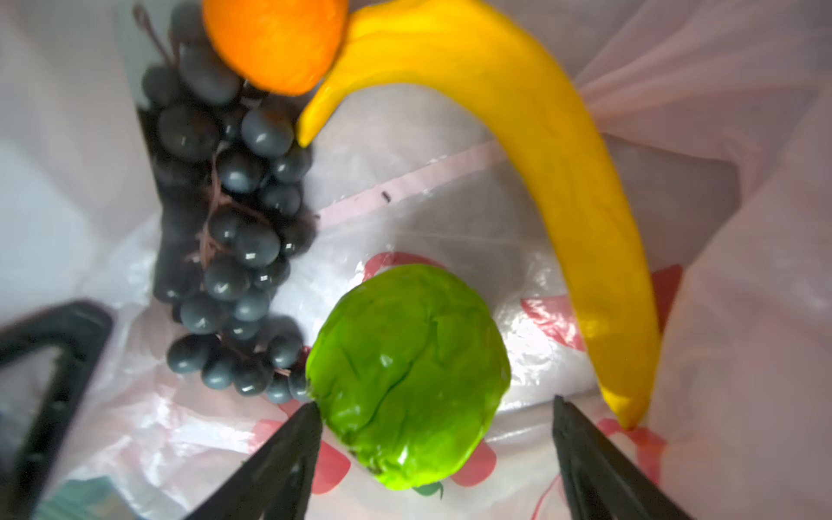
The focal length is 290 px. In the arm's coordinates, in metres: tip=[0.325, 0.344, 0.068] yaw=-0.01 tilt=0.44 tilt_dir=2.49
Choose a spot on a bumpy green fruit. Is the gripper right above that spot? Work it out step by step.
Bumpy green fruit: at (408, 373)
Spot straight below the gripper: (431, 417)
Offset right in the image ≈ -0.006 m
Offset up in the image ≈ 0.015 m
Image right, in the arm's axes = (cos(yaw), sin(yaw)) = (cos(-0.01), sin(-0.01)) = (1.000, -0.010)
Image up, in the arm's axes = (-sin(yaw), cos(yaw)) = (0.010, 1.000)
Move = offset right * image right + offset up * image up = -0.006 * (1.000, -0.010) + 0.015 * (0.010, 1.000) = (-0.006, 0.015) m
Target = tip + move = (0.325, 0.344) + (-0.006, 0.015) = (0.319, 0.359) m
Distance to move = sqrt((-0.006)^2 + 0.015^2) = 0.016 m
Lined up (within 0.02 m)? 0.016 < 0.02, so yes
